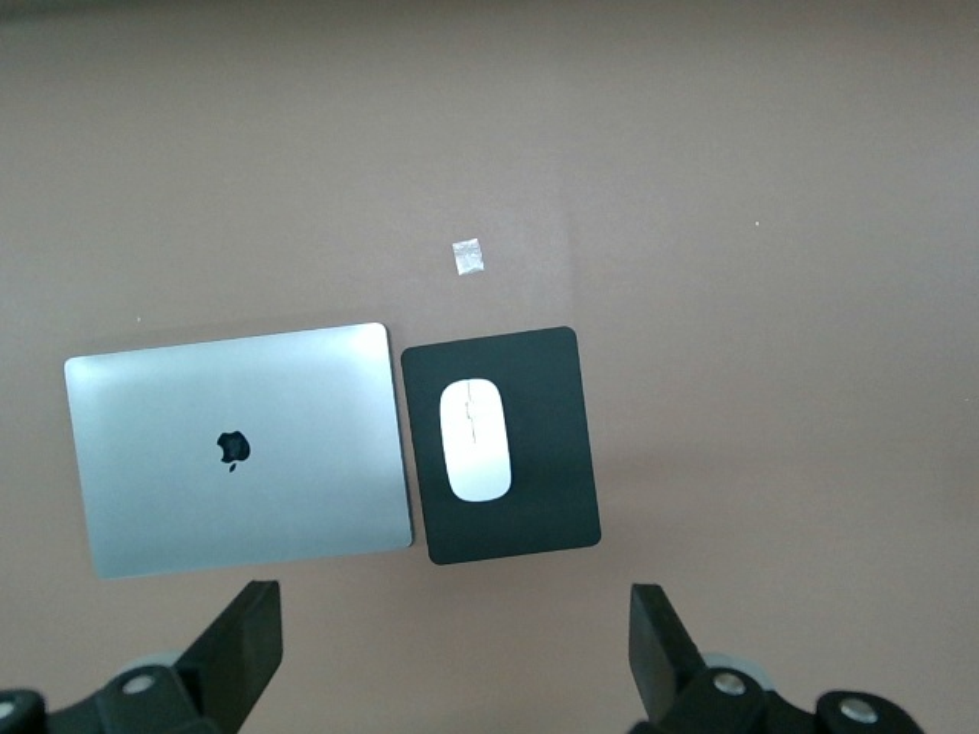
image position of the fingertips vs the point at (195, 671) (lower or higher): Higher
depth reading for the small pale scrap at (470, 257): 54.0cm
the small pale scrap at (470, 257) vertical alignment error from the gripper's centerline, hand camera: Up by 13.4cm
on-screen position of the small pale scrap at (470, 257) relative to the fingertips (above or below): Above
